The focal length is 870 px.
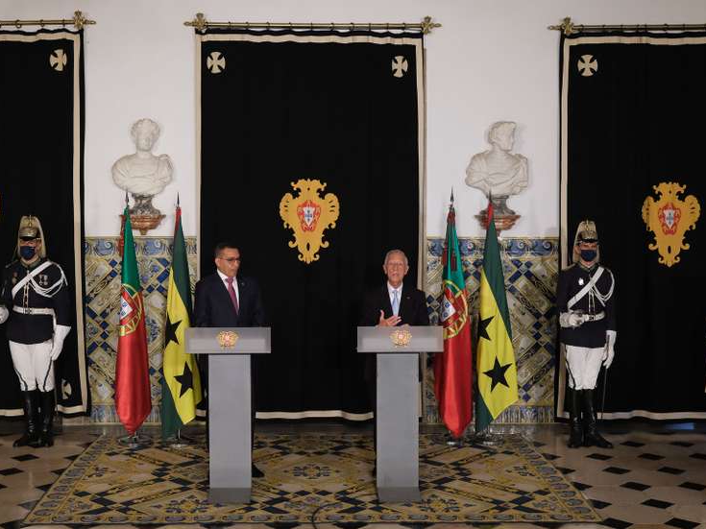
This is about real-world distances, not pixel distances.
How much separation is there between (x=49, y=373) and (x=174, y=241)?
1.51 meters

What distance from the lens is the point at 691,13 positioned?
793cm

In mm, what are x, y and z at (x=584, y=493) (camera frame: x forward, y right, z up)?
(6085, 1593, -1582)

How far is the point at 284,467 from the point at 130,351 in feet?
5.49

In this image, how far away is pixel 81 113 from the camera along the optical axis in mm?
7596

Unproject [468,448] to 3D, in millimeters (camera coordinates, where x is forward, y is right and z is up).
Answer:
(7288, 955, -1531)

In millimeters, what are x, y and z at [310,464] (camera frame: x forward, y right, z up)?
(6773, -329, -1554)

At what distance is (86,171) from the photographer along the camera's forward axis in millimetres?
7652

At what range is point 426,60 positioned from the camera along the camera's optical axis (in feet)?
25.7

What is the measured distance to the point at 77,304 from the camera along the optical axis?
7610mm

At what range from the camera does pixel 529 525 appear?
17.8 feet

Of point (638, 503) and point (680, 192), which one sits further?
point (680, 192)

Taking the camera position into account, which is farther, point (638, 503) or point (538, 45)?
point (538, 45)

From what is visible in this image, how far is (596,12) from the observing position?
311 inches

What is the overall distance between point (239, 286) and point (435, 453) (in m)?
2.12

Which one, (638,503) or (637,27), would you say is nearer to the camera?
(638,503)

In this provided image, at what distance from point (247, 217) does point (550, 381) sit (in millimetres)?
3123

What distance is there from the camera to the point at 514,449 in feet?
23.9

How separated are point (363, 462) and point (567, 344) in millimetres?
1980

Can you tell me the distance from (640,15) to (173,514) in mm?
5842

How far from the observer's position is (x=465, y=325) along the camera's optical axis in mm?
7370
